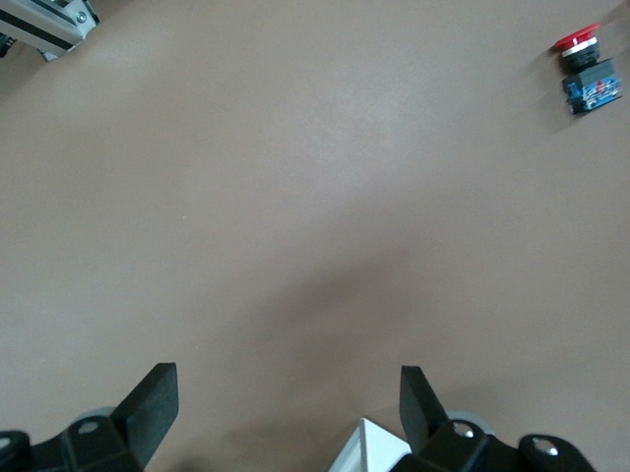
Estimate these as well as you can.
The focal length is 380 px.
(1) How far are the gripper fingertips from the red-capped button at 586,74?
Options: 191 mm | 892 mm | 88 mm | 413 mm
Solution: 413 mm
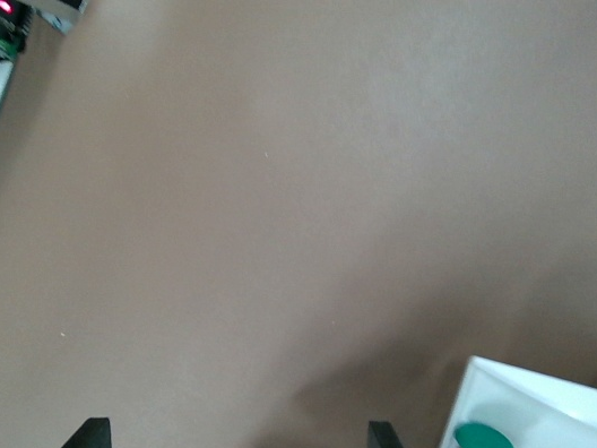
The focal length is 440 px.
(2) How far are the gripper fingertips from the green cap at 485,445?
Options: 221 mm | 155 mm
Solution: 221 mm
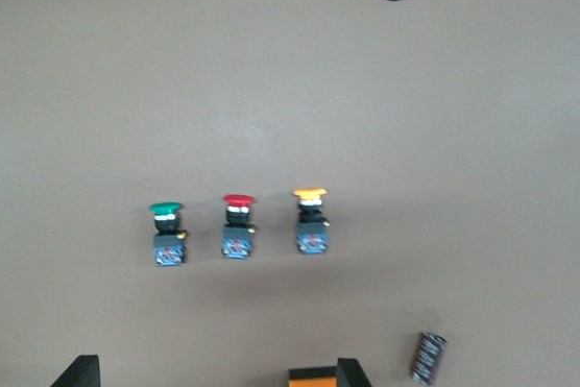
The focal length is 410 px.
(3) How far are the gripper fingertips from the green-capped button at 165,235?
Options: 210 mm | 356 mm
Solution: 356 mm
